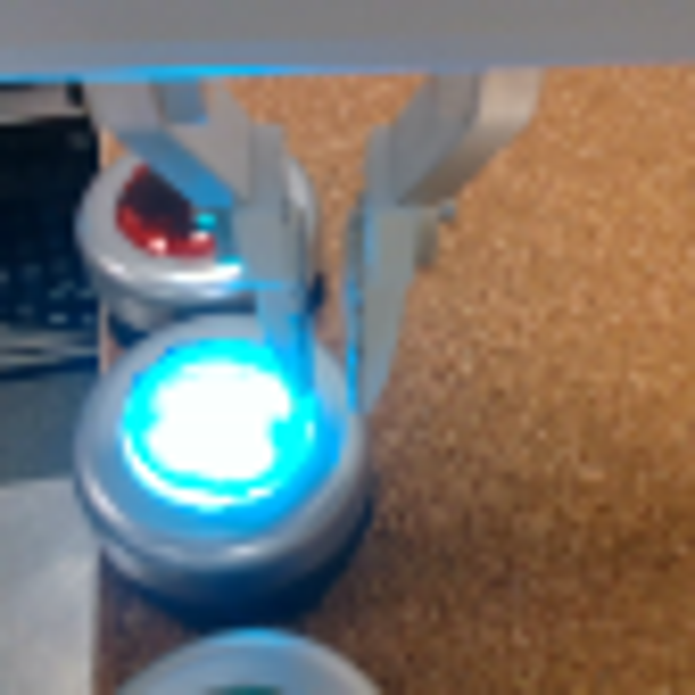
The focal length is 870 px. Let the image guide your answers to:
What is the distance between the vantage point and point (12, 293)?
1.928 metres

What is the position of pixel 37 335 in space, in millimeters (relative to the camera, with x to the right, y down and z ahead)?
(-676, -30, 1860)

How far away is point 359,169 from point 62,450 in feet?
5.222

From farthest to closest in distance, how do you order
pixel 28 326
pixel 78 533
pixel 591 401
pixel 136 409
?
pixel 28 326
pixel 78 533
pixel 591 401
pixel 136 409

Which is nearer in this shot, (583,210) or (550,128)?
(583,210)

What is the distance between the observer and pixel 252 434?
192mm

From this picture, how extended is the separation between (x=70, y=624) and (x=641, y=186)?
54.1cm

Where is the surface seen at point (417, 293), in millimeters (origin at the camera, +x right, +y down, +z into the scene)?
(20, -17, 273)

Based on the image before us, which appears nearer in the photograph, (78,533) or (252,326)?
(252,326)

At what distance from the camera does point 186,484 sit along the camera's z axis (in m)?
0.187

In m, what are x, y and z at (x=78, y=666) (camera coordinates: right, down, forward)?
(-0.201, 0.231, 0.638)

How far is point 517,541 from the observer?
221mm

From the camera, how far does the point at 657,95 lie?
329 mm

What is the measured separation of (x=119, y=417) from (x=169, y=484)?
21 millimetres

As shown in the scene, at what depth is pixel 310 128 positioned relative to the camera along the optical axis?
32.5 cm

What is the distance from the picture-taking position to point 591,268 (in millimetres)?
277

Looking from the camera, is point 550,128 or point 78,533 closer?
point 550,128

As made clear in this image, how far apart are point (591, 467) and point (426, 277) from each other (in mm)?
81

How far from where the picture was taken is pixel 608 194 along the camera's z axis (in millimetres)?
297

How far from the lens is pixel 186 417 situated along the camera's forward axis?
0.636 ft

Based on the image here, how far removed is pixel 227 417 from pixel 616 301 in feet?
0.443

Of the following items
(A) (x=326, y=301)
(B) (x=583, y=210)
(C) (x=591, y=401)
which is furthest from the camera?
(B) (x=583, y=210)

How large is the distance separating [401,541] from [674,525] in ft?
0.228
